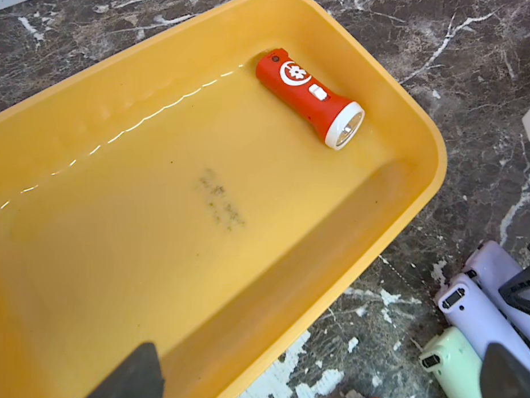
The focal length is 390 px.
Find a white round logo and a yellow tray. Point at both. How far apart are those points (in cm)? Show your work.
White round logo: pixel (295, 77), depth ~ 37.9 cm
Yellow tray: pixel (147, 208), depth ~ 33.3 cm
Gap across the image ~ 16.9 cm
Depth gap = 37.9 - 33.3 = 4.6 cm
Total distance = sqrt(gap across the image**2 + depth gap**2) = sqrt(16.9**2 + 4.6**2) = 17.5 cm
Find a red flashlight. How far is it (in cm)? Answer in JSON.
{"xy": [333, 112], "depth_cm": 35.5}
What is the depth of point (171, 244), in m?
0.324
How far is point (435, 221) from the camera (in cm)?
37.4
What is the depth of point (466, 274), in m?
0.341
